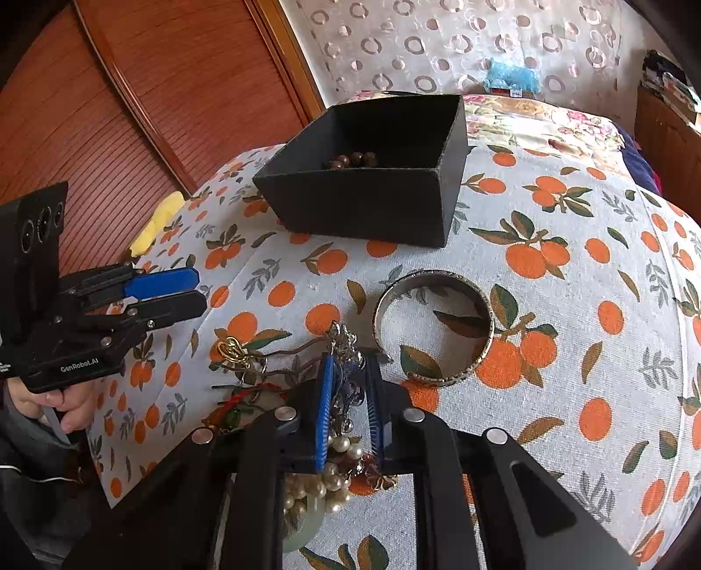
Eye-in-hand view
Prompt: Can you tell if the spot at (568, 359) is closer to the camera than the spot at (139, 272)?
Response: Yep.

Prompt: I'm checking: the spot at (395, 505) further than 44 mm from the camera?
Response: Yep.

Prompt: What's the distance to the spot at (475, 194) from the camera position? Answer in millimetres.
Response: In this image, the depth of the spot at (475, 194) is roughly 172 mm.

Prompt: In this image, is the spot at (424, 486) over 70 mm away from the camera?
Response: Nope.

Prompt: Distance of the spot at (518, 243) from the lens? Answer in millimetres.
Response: The depth at the spot at (518, 243) is 139 mm.

